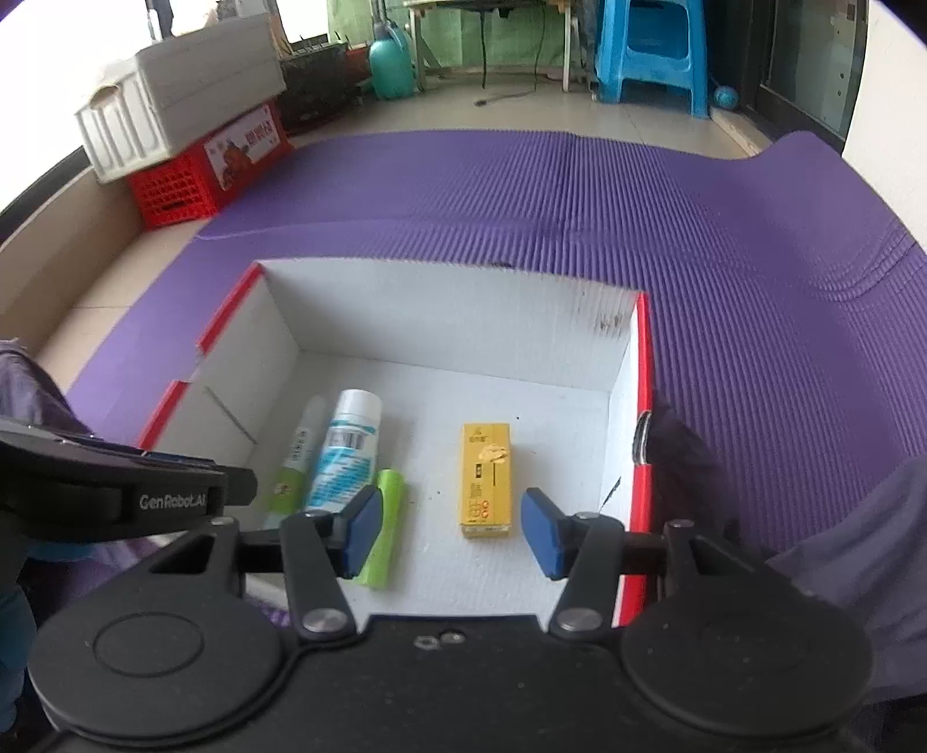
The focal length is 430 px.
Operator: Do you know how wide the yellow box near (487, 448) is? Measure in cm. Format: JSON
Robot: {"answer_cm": 3.0}
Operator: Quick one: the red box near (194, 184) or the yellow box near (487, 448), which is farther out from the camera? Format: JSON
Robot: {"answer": "red box"}
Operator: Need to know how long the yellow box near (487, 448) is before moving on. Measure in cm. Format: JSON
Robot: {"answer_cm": 7.2}
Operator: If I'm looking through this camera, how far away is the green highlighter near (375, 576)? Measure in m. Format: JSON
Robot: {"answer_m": 0.248}
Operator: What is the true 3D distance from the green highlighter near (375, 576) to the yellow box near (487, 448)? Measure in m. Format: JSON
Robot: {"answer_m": 0.108}
